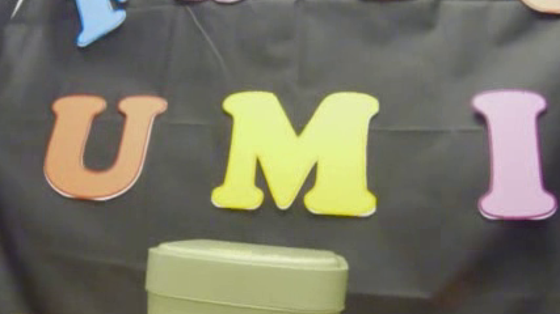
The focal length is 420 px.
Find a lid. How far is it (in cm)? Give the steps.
Position in the image: (207, 271)
Edge pixels: (148, 266), (345, 284)
Size in the image = sqrt((345 - 148)**2 + (284 - 266)**2) = 198 px
Physical size ~ 18.7 cm
Depth = focal length * physical size / size in the image = 420 * 18.7 / 198 = 39.7 cm
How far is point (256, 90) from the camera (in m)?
0.924
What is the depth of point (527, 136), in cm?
70.0
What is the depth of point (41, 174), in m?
0.956
